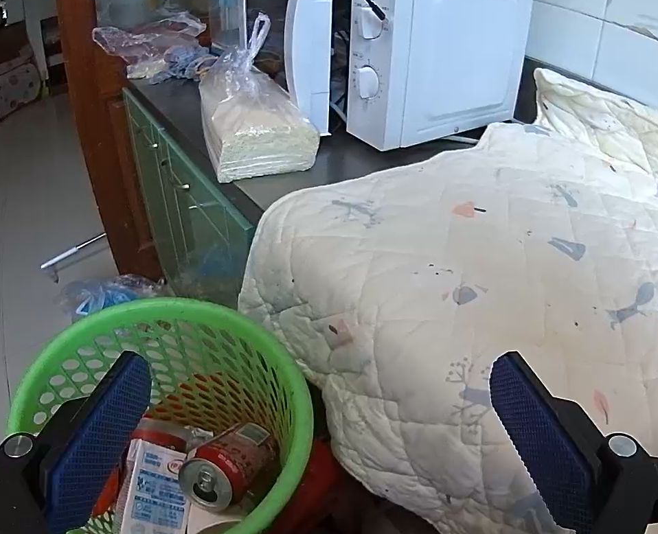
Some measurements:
In the comparison between the spot at pixel [248, 31] and the white carton at pixel [152, 493], the closer to the camera is the white carton at pixel [152, 493].
Of the spot at pixel [599, 187] and the red drink can at pixel [228, 462], the shallower in depth is the red drink can at pixel [228, 462].
Looking through the camera, the dark counter at pixel [352, 157] is about 51.9cm away.
Of the round green perforated plastic basket at pixel [173, 315] and the spot at pixel [18, 389], the more remote from the camera is the round green perforated plastic basket at pixel [173, 315].
The spot at pixel [217, 253] is at a depth of 63.2cm.
